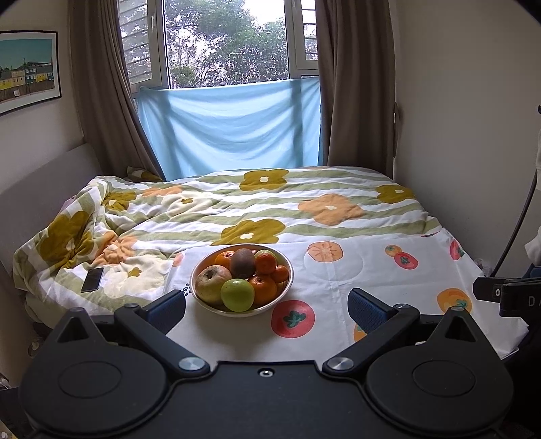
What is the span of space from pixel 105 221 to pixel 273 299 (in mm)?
1004

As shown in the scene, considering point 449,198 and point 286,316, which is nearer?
point 286,316

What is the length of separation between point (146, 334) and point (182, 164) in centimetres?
186.6

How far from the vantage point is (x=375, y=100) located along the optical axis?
1377 millimetres

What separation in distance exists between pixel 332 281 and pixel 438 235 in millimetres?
353

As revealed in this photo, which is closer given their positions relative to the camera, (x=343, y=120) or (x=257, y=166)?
(x=343, y=120)

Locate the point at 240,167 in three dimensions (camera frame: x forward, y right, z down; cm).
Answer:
(178.8, -18.6, -49.1)

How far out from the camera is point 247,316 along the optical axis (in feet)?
1.409

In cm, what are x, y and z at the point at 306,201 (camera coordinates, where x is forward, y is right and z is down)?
(117.3, 19.0, -15.7)

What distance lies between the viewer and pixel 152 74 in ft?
4.548

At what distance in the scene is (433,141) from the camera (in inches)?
42.01

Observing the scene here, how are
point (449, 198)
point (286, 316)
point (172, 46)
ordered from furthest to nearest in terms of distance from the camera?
1. point (172, 46)
2. point (449, 198)
3. point (286, 316)

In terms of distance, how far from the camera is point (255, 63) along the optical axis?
56.65 inches

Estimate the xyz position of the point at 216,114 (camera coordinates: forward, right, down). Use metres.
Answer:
(1.589, -0.349, -0.837)

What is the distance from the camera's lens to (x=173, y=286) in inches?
19.75

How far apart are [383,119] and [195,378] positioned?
1.792 m

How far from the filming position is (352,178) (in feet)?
4.437

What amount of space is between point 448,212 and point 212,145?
1.564 metres

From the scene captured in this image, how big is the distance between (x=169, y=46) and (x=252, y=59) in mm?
608

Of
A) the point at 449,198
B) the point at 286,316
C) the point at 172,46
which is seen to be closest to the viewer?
the point at 286,316

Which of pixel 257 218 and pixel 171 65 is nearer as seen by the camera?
pixel 257 218

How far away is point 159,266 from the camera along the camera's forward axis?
847mm

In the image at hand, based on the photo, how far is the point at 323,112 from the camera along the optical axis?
151.8 centimetres
